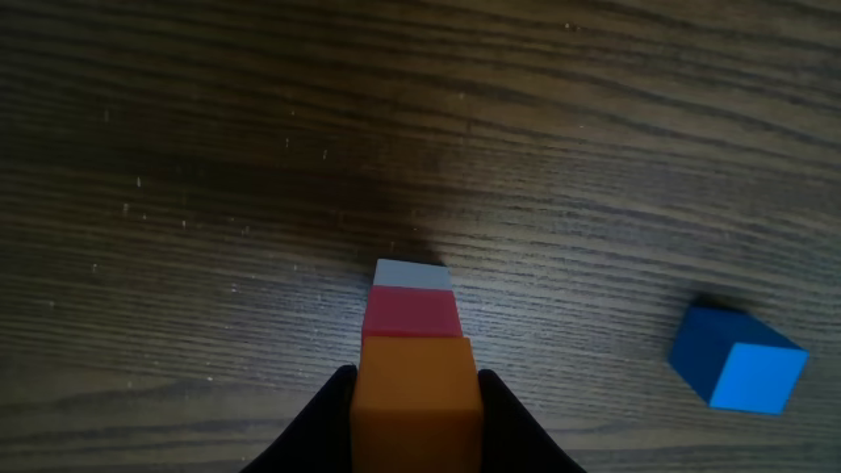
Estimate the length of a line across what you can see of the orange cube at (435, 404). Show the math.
True size: about 2.5 cm
Edges: (351, 404), (481, 404)
Size in the image = 481 - 351 = 130 px
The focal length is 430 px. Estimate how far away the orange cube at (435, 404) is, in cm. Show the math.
Distance from the camera = focal length * true size / size in the image = 430 * 2.5 / 130 = 8.3 cm
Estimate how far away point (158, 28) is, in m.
0.13
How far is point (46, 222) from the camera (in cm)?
15.1
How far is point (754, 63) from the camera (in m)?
0.14
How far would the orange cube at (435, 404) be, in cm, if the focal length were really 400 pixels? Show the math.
Distance from the camera = focal length * true size / size in the image = 400 * 2.5 / 130 = 7.7 cm
